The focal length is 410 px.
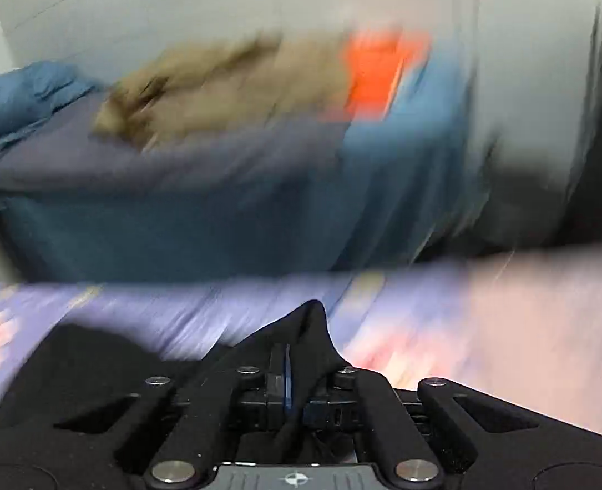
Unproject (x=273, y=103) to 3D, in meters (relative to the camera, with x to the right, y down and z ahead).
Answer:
(-0.052, -0.271, 0.771)

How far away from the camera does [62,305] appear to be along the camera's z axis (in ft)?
1.77

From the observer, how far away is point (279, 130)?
74.3 centimetres

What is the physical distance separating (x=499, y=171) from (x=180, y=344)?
91.5 centimetres

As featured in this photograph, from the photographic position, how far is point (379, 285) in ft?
1.51

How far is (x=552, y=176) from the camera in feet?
3.10

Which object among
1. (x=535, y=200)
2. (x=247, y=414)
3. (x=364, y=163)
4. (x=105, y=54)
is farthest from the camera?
(x=105, y=54)

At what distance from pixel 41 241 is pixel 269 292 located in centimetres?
113.3

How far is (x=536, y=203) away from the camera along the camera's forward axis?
88.1cm

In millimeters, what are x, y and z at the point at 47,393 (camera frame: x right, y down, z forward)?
(-266, 156, 362)

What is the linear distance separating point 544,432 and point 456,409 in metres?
0.02

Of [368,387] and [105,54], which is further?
[105,54]

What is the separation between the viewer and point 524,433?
0.06 meters

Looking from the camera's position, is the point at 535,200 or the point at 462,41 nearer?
the point at 535,200

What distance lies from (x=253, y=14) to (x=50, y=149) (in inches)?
31.81

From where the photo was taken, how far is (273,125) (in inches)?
29.79

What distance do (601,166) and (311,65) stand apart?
29.82 inches

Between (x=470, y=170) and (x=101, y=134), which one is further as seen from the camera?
(x=101, y=134)

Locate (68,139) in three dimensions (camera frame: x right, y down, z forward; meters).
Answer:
(-0.740, -0.340, 1.161)

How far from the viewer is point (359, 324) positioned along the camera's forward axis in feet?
1.39

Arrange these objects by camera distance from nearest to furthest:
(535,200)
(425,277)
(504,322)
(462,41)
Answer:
(504,322) → (425,277) → (535,200) → (462,41)

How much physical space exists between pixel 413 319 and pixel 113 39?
173.1 cm

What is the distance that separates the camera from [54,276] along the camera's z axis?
1330 millimetres
